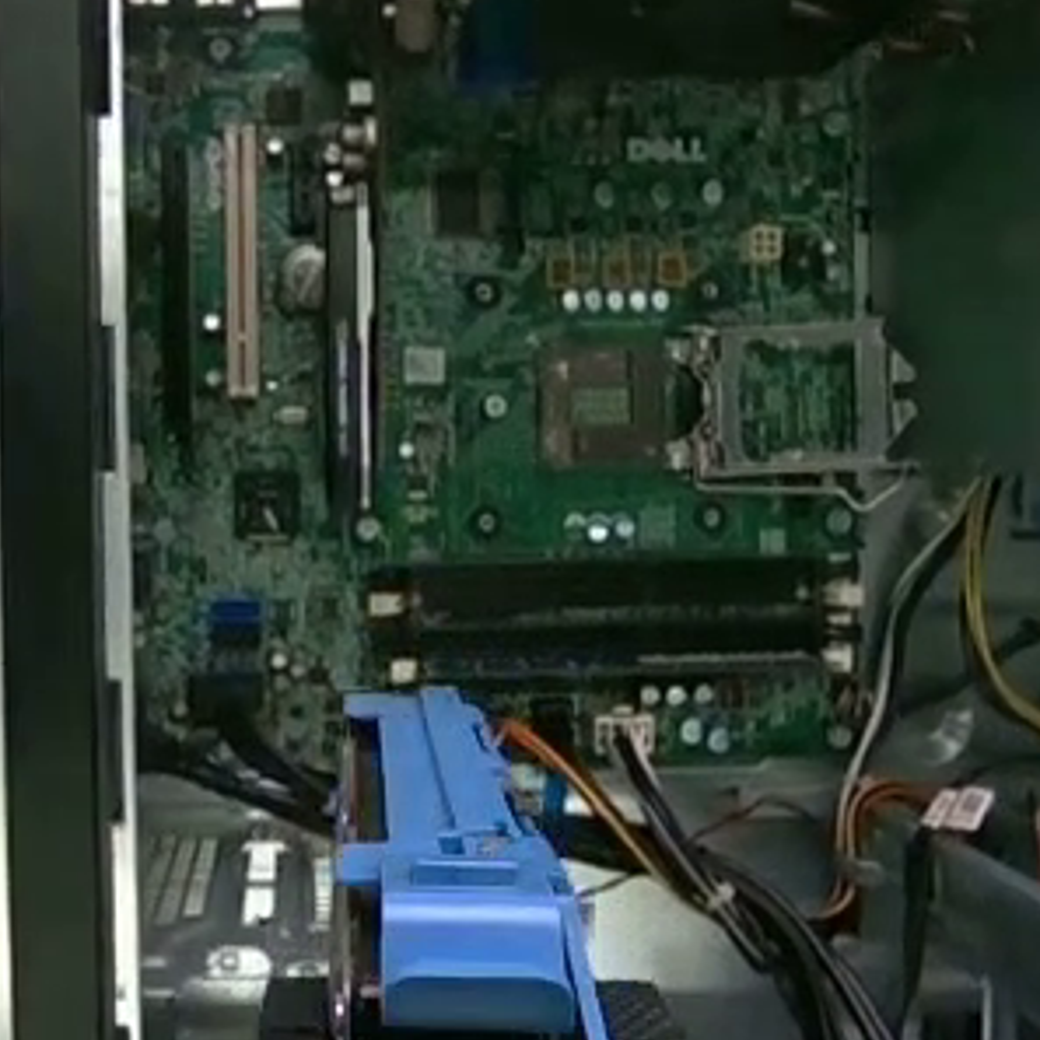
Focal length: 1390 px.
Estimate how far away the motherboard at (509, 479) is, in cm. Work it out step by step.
True size ≈ 20.2 cm
Opposite edges: (509, 92), (509, 712)
Size in the image = 712 − 92 = 620 px
Distance from the camera = focal length × true size / size in the image = 1390 × 20.2 / 620 = 45.3 cm
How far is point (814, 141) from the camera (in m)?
0.461
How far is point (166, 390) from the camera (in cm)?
44.8
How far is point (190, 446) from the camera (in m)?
0.450
